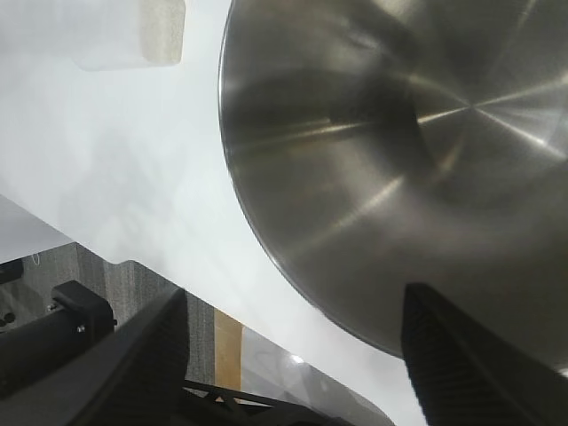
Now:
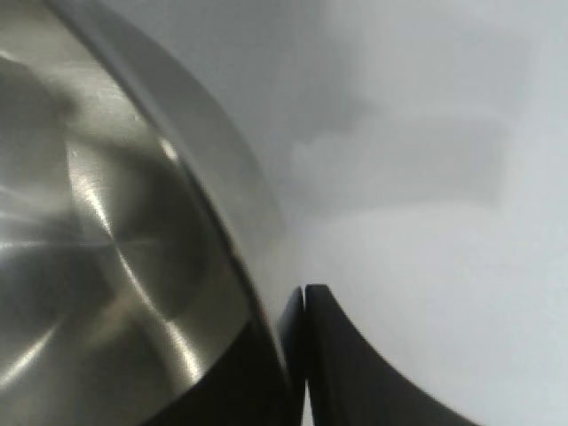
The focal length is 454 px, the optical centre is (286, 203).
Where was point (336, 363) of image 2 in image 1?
on the gripper
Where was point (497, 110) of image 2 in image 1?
out of view
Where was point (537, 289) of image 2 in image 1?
out of view
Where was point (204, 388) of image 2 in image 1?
on the gripper
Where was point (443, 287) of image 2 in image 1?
out of view
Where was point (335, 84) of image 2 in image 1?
out of view
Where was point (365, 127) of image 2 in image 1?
out of view
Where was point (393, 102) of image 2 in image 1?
out of view
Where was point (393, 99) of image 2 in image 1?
out of view
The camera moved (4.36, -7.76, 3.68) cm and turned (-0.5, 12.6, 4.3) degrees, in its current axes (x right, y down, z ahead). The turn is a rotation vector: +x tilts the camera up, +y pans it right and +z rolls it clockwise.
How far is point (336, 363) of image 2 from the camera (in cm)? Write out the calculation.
In image 1: it moves with the camera, so can't triangulate
Depth ≈ 8.1 cm
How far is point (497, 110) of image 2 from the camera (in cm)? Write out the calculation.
In image 1: out of view, so can't triangulate
Depth ≈ 18.5 cm
